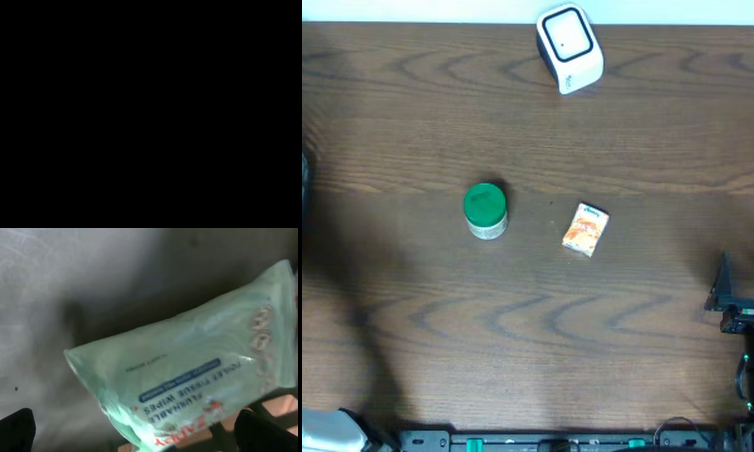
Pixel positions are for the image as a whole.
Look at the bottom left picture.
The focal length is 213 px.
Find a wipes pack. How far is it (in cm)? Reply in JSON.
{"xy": [184, 366], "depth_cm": 10.8}
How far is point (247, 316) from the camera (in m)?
0.110
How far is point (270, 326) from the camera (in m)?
0.115
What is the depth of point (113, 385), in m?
0.104
